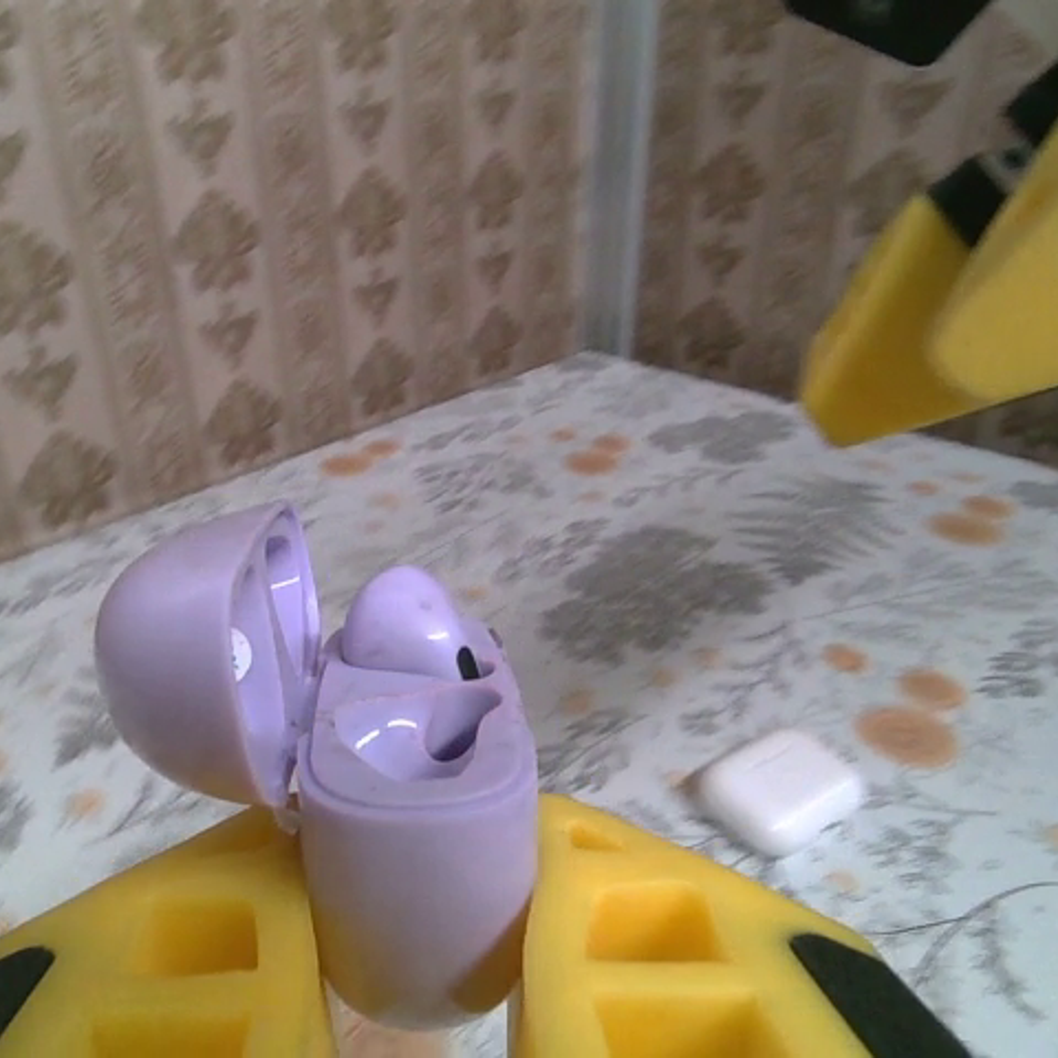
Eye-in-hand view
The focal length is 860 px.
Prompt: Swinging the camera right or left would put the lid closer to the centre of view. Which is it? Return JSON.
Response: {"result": "left"}

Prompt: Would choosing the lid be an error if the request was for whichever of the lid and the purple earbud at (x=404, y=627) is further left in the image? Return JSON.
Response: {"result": "no"}

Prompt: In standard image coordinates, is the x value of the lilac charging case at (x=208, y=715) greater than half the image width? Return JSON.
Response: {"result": "no"}

